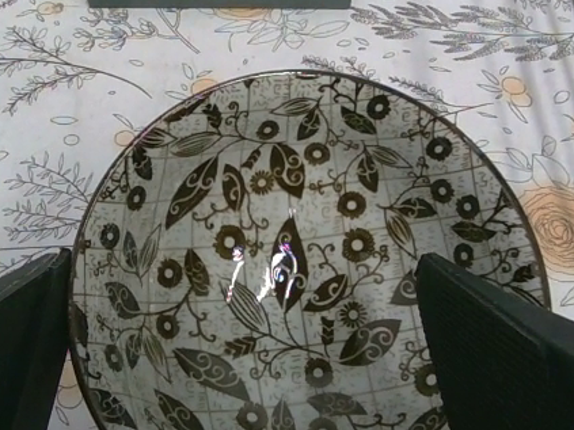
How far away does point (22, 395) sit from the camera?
0.11 m

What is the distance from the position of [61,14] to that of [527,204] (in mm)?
228

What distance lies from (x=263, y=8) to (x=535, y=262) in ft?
0.62

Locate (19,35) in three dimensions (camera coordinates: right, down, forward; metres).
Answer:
(-0.127, -0.085, 0.265)

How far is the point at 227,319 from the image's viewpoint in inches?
6.96

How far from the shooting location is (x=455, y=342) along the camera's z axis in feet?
0.40

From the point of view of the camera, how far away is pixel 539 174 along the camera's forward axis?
0.808 feet

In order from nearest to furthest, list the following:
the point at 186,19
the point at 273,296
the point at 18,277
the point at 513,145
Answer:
the point at 18,277
the point at 273,296
the point at 513,145
the point at 186,19

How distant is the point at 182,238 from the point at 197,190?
1.5 centimetres

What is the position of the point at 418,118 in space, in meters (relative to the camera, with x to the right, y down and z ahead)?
(0.036, -0.026, 0.160)

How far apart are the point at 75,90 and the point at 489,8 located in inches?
8.00

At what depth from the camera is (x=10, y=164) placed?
0.23 metres

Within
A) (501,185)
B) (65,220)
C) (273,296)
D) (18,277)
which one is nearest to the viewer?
(18,277)

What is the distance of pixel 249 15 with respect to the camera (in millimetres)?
279

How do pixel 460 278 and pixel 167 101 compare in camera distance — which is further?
pixel 167 101

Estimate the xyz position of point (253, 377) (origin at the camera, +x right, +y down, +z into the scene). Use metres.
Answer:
(-0.010, 0.047, 0.172)

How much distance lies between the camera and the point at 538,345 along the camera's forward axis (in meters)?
0.09

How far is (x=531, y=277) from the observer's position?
14.8 cm

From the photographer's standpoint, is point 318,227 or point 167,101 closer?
point 318,227

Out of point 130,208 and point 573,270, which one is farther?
point 573,270

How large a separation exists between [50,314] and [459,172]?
4.30 inches

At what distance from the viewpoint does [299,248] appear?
182mm

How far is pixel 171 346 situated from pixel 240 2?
0.588 feet
